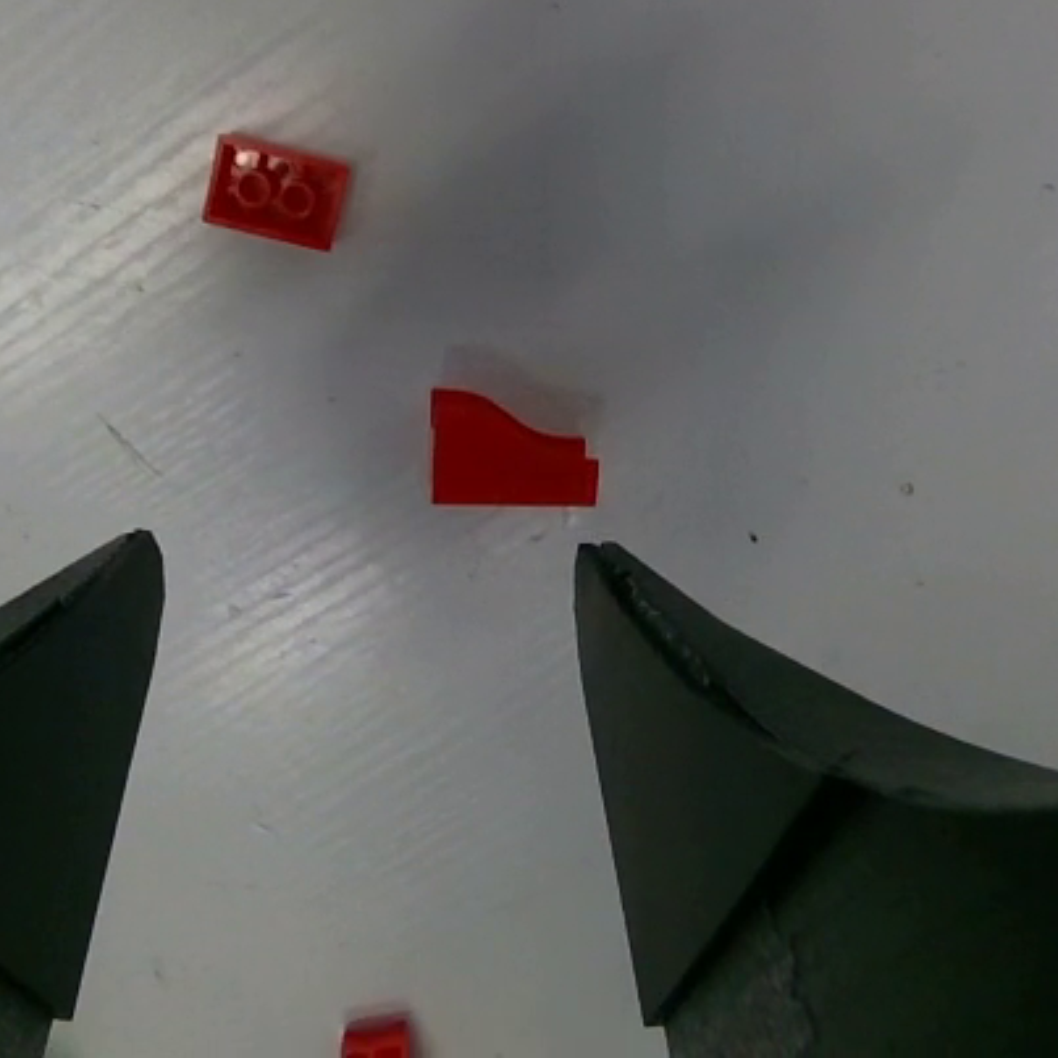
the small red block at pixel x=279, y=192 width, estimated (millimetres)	17
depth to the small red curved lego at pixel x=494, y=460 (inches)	7.8
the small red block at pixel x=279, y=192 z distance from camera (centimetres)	18.4
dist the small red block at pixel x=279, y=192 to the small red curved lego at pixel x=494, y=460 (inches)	2.5
